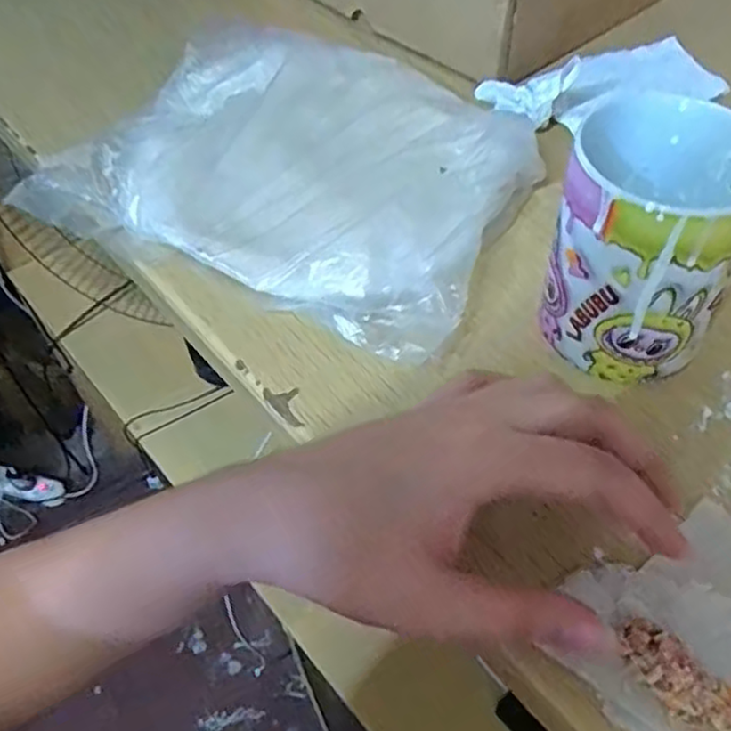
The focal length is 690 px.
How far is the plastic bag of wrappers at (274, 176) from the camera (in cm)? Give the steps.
Edge pixels: (48, 158), (460, 323)
Real size ≈ 24.8 cm
Apparent size = √((460 − 48)² + (323 − 158)²) = 444 px
Distance from the camera = focal length × real size ÷ apparent size = 690 × 24.8 ÷ 444 = 38.5 cm
